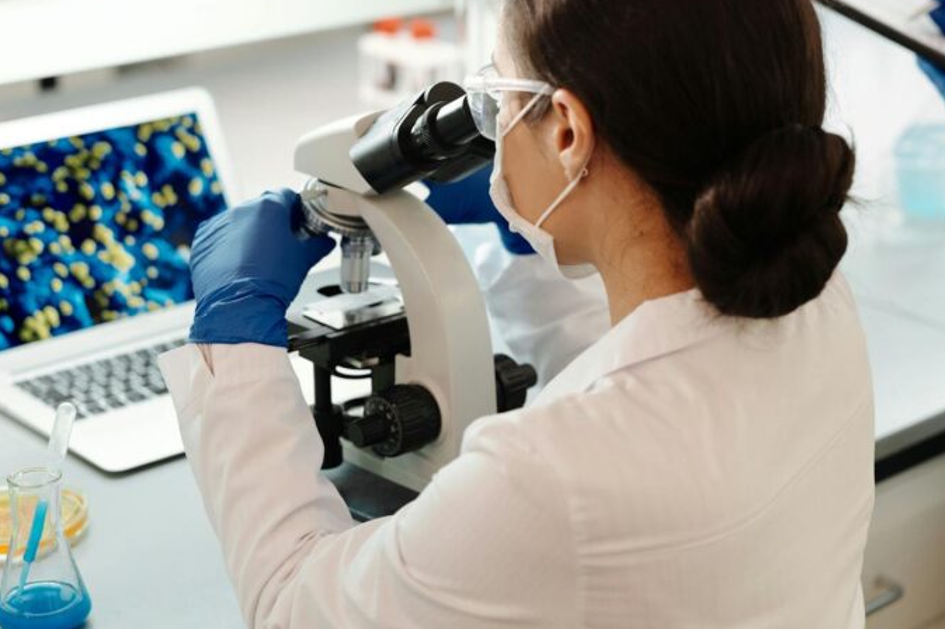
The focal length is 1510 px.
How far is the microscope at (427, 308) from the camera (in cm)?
140.4
